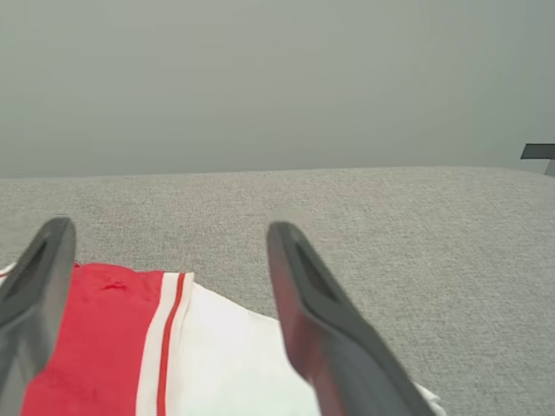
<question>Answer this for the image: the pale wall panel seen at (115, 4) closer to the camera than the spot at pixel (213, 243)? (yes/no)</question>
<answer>No</answer>
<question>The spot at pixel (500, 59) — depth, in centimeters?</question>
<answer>Approximately 53.8 cm.</answer>
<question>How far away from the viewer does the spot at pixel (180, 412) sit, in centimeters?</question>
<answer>Somewhere near 19.3 cm.</answer>
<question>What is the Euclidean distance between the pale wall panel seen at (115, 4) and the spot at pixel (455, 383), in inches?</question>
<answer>It's about 16.0 in.</answer>
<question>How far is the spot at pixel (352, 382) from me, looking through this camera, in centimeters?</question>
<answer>Estimated at 7.7 cm.</answer>
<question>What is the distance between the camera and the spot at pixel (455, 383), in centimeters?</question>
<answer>Looks like 23.2 cm.</answer>
